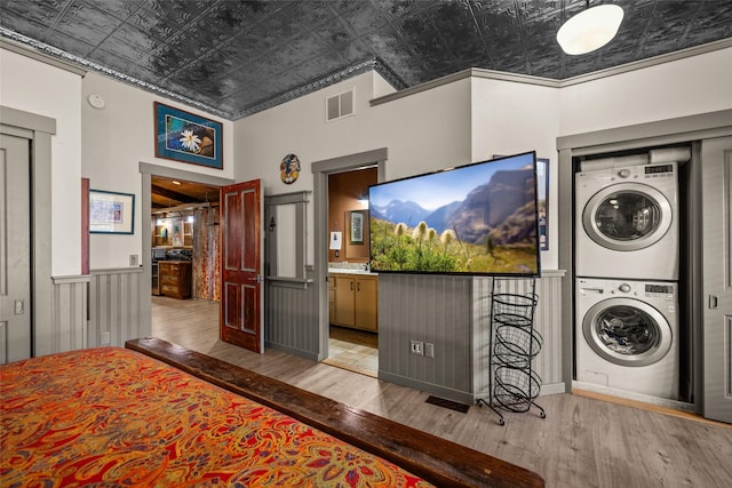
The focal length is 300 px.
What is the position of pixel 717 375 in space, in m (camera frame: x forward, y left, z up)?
(2.27, -2.61, -0.98)

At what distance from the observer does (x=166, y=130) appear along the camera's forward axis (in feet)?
12.0

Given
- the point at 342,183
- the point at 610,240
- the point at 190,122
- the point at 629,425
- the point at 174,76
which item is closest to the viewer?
the point at 629,425

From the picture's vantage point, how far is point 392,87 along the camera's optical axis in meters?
3.41

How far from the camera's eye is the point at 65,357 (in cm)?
160

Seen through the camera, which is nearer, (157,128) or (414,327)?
(414,327)

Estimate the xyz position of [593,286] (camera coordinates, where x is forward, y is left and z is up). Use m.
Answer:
(2.76, -2.05, -0.38)

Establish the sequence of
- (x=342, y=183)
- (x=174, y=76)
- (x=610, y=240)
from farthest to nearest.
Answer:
(x=342, y=183)
(x=174, y=76)
(x=610, y=240)

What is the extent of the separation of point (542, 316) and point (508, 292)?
42 cm

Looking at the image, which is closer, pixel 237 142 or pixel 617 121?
pixel 617 121

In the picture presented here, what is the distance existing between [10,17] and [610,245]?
5287 mm

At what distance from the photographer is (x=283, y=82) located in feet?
11.3

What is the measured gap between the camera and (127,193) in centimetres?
333

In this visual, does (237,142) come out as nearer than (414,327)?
No

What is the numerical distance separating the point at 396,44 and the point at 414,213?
160cm

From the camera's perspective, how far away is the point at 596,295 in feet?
9.01

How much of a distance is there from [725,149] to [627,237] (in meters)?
0.85

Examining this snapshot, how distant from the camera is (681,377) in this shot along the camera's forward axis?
2.57m

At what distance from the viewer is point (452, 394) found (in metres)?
2.61

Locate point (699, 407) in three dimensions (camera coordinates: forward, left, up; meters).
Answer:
(2.34, -2.56, -1.26)

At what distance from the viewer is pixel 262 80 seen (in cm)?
340

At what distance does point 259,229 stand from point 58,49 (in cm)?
243

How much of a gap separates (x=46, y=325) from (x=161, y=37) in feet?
8.40
